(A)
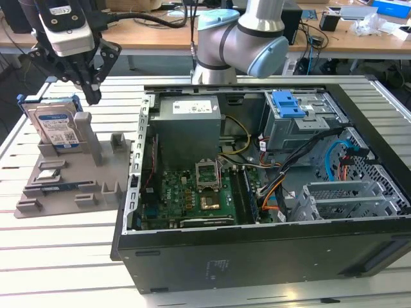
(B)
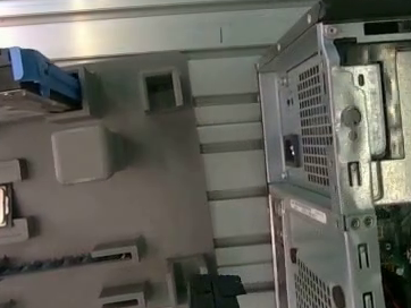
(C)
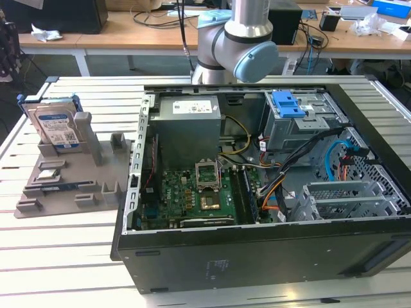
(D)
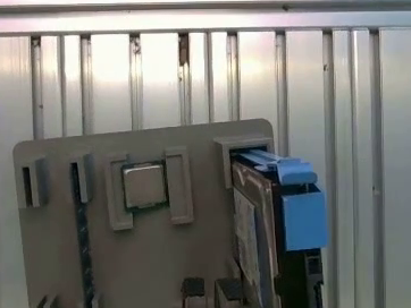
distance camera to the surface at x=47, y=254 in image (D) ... 0.357 m
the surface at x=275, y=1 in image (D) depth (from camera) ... 0.365 m
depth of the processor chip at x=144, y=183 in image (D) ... 0.350 m
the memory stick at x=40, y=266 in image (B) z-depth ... 0.355 m
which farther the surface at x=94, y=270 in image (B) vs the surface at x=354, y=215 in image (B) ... the surface at x=94, y=270 in image (B)
